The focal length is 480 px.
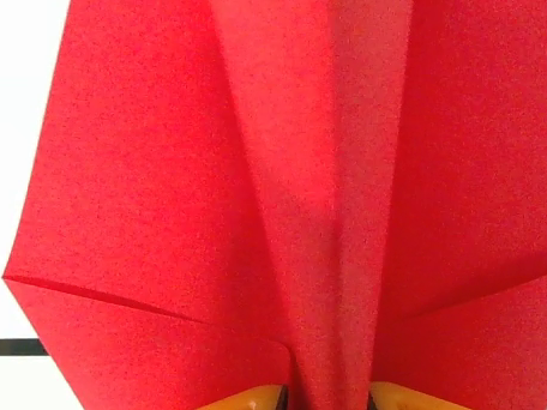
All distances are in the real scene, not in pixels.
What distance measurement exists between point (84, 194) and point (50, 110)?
0.018 m

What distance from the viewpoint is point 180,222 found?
0.092m

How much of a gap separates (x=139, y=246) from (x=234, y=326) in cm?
2.4

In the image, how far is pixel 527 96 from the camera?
3.14 inches

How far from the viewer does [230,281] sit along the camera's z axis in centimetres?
9.0

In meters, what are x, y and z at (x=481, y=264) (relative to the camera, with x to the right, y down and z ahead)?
(0.037, 0.011, 0.082)

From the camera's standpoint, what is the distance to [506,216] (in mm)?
81

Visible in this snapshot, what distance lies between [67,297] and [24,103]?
0.042m

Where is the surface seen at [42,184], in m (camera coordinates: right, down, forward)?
(-0.046, -0.004, 0.099)

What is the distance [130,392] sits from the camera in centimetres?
9.6

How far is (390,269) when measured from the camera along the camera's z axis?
0.277 ft

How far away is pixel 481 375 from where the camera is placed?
0.082 meters

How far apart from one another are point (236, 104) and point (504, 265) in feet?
0.184

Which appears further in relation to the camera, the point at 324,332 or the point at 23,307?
the point at 23,307

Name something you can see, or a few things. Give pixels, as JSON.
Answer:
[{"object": "paper plane", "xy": [328, 156]}]

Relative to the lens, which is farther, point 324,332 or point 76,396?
point 76,396

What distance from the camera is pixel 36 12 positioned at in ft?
0.339
